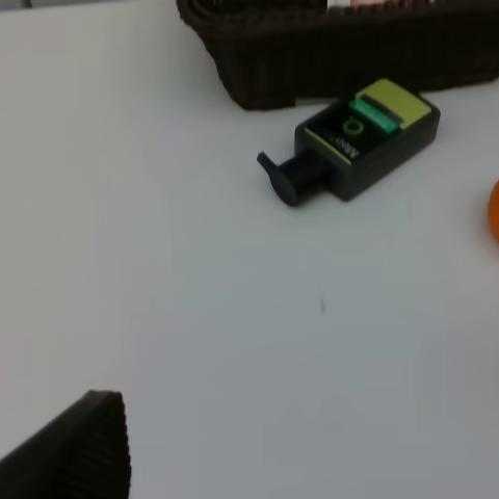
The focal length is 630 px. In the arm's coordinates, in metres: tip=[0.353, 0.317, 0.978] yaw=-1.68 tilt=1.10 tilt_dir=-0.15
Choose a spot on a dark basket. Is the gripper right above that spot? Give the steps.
Dark basket: at (281, 52)
Spot straight below the gripper: below the image
Gap right in the image ≈ -0.006 m
Gap up in the image ≈ 0.359 m
Image right, in the arm's axes = (cos(yaw), sin(yaw)) = (cos(-1.68), sin(-1.68)) = (-0.109, -0.994)
Image up, in the arm's axes = (-sin(yaw), cos(yaw)) = (0.994, -0.109)
Move = gap right × image right + gap up × image up = -0.006 × (-0.109, -0.994) + 0.359 × (0.994, -0.109) = (0.357, -0.033) m
New position = tip + move = (0.353, 0.317) + (0.357, -0.033) = (0.710, 0.284) m
Length of the move = √(0.357² + (-0.033)²) = 0.359 m
Lined up (within 0.02 m)? 0.359 ≥ 0.02, so no
